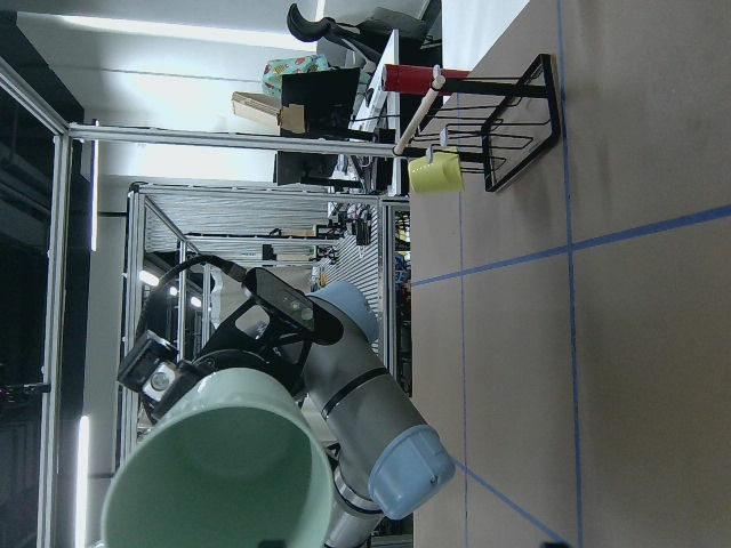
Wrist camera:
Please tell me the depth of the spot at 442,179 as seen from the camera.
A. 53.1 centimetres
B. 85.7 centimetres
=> B
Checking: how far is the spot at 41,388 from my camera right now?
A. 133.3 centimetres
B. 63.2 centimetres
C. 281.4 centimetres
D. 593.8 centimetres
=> A
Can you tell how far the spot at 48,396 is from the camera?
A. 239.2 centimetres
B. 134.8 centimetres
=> B
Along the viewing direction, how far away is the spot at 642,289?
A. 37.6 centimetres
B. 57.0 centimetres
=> B
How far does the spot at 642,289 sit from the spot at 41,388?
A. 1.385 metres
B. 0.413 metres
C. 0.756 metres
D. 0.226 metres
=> A
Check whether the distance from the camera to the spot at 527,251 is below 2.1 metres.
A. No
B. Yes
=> B
